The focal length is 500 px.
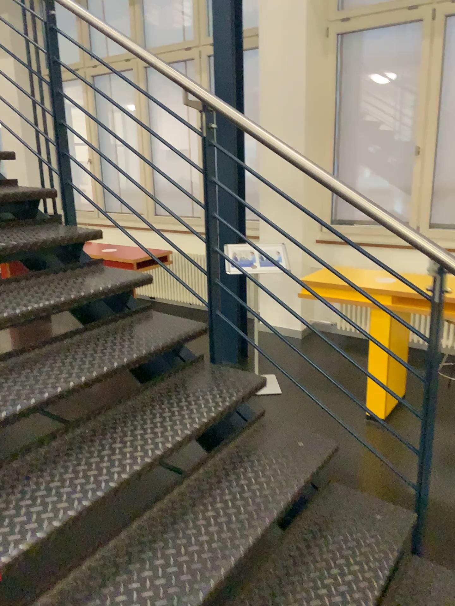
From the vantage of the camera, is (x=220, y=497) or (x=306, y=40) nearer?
(x=220, y=497)

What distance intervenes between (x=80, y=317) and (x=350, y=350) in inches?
102

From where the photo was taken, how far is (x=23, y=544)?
115 cm

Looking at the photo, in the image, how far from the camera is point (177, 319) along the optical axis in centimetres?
210

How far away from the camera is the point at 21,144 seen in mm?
2541

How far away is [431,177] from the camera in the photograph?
4172mm

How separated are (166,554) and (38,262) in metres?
1.43

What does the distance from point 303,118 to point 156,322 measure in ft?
10.4

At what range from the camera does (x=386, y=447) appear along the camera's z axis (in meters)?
2.87

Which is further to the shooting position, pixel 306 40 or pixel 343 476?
pixel 306 40

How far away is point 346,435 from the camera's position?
2945 mm

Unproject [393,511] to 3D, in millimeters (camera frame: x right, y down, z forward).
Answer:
(553, 714, 1669)

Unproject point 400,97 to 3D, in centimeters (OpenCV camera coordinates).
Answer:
(147, -169, 426)

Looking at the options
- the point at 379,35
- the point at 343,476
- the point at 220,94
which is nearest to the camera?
the point at 343,476

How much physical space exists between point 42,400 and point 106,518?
1129 mm

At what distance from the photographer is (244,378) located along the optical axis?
2031 mm

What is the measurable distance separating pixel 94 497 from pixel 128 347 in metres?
0.60

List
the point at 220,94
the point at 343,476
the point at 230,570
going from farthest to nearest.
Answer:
the point at 220,94 > the point at 343,476 > the point at 230,570

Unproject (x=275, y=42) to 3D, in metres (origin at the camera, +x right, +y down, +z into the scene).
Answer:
(0.41, -2.16, 4.27)

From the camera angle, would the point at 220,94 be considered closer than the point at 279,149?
No

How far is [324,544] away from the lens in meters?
1.53

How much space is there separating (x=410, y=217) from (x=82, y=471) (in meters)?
3.74

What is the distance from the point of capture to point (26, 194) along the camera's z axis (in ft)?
7.90
